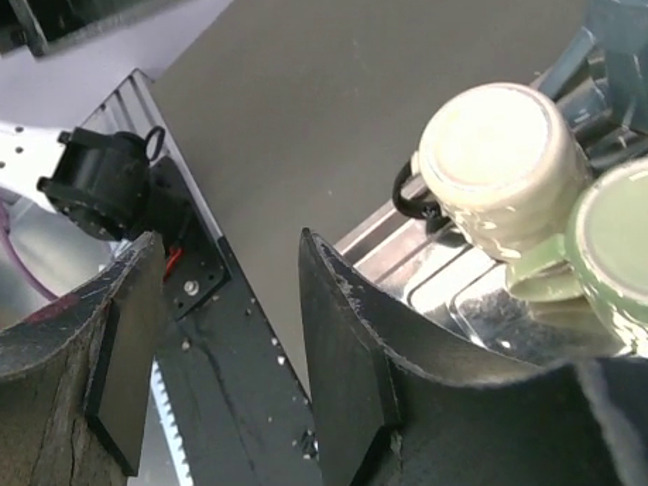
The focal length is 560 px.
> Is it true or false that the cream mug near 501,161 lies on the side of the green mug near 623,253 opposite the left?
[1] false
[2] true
[1] false
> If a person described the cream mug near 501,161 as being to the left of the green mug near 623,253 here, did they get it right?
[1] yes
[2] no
[1] yes
